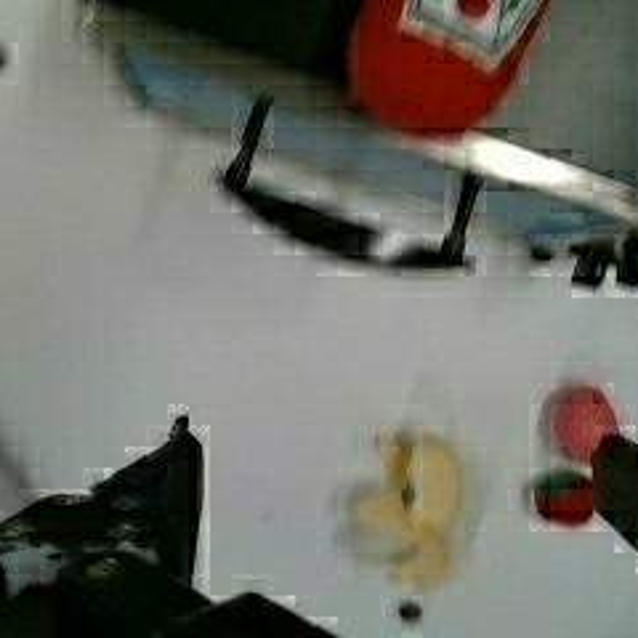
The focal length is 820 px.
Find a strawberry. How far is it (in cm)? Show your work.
Position in the image: (575, 450)
Opposite edges: (558, 442), (605, 399)
Span in the image = √((605 - 558)² + (442 - 399)²) = 64 px
True span ≈ 4.4 cm
Distance from the camera = focal length · true span / span in the image = 820 · 4.4 / 64 = 56.4 cm
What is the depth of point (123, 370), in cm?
56.1
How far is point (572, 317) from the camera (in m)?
0.585
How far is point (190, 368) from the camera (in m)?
0.564
